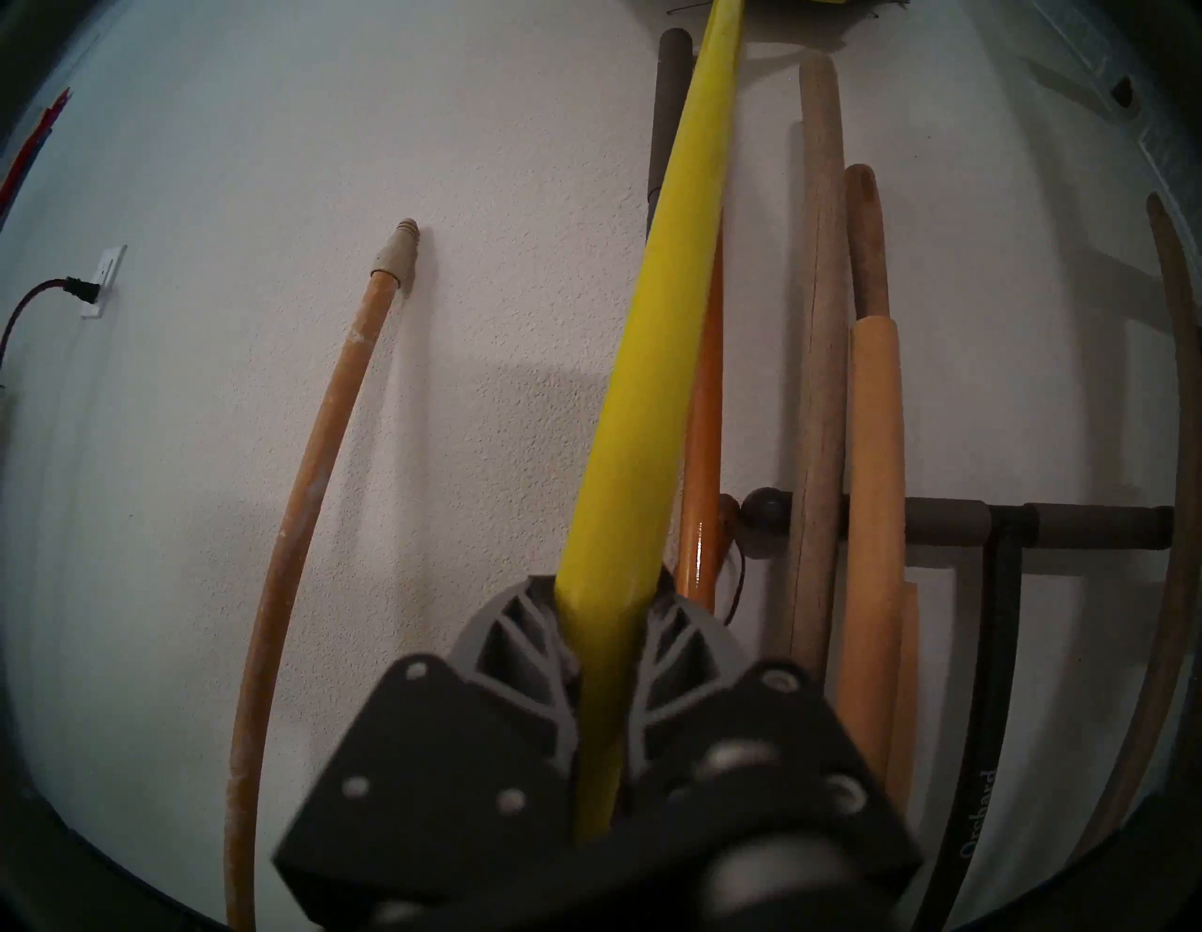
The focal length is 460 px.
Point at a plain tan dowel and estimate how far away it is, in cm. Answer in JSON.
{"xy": [870, 655], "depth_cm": 21.9}
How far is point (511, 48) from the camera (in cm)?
45.7
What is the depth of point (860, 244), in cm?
32.5
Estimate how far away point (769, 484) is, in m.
0.353
